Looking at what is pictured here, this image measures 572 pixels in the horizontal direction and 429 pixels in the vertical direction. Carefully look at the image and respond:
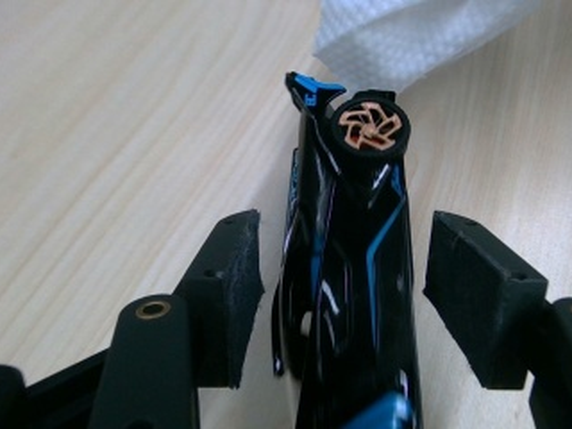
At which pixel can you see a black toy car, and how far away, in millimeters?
(347,269), 79 millimeters

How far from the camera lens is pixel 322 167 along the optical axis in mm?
85

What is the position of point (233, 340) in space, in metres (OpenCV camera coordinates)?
(-0.010, 0.024, 0.076)

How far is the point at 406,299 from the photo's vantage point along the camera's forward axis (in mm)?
77

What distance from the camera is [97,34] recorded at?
246 mm

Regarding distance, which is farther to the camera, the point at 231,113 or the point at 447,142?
the point at 231,113

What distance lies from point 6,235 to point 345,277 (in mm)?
178

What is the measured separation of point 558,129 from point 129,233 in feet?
0.650

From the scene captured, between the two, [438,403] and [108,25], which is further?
[108,25]

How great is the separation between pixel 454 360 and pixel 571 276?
5.6 centimetres

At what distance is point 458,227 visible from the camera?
0.085 m

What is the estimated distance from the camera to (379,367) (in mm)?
72

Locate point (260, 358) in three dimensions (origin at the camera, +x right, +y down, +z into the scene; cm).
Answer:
(-0.9, 5.3, 14.3)

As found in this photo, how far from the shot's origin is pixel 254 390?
13.8 centimetres

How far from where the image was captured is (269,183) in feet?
0.582

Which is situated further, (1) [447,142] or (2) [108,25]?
(2) [108,25]

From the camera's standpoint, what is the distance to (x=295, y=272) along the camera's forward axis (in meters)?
0.087

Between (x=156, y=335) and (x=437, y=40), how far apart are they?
5.25 inches
